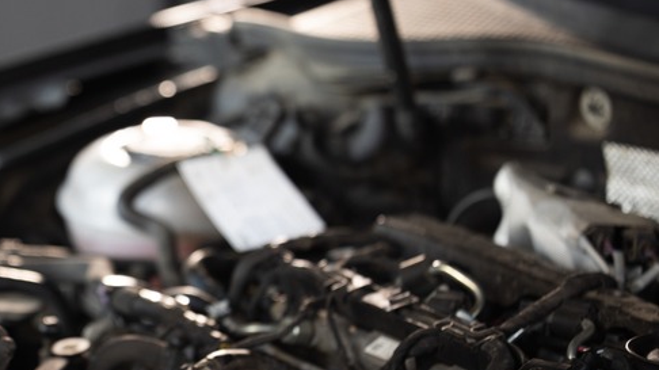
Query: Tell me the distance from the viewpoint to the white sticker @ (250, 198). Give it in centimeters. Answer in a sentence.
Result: Measured from the camera, the white sticker @ (250, 198) is 185.6 centimeters away.
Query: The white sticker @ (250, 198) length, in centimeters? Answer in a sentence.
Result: The overall length of the white sticker @ (250, 198) works out to 15.4 centimeters.
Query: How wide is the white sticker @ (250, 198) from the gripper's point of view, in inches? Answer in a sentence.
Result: The true width of the white sticker @ (250, 198) is 3.7 inches.
